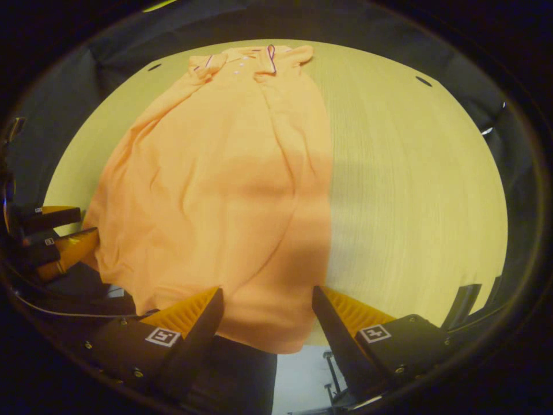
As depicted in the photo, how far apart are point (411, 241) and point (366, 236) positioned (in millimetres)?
57

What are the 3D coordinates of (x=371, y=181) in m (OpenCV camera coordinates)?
(0.097, -0.030, 0.169)

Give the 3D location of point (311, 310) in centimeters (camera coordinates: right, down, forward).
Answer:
(3.2, 10.1, 13.5)

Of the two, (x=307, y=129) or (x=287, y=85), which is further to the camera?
(x=287, y=85)

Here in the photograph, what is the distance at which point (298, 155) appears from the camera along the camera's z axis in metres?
0.172

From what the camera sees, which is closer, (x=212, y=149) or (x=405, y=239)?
(x=405, y=239)

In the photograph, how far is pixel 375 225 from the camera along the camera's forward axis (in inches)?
6.15

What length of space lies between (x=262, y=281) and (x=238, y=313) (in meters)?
0.041

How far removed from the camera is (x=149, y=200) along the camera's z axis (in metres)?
0.164

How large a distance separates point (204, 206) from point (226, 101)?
0.560 ft

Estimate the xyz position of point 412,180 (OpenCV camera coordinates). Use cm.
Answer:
(15.4, -3.5, 16.6)

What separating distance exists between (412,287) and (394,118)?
24.5cm

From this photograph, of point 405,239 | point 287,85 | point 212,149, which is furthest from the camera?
point 287,85

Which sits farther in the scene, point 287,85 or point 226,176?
point 287,85

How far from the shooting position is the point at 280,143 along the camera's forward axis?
0.177m

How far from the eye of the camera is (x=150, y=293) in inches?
5.39

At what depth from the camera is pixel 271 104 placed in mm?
198

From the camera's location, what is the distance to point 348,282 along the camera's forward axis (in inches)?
5.64

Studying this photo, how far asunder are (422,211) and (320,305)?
0.154 meters

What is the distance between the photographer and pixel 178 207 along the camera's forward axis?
16.3cm

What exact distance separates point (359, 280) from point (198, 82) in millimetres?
389

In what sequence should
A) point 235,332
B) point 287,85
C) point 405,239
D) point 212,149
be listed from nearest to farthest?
point 235,332 → point 405,239 → point 212,149 → point 287,85

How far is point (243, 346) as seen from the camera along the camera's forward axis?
0.130m
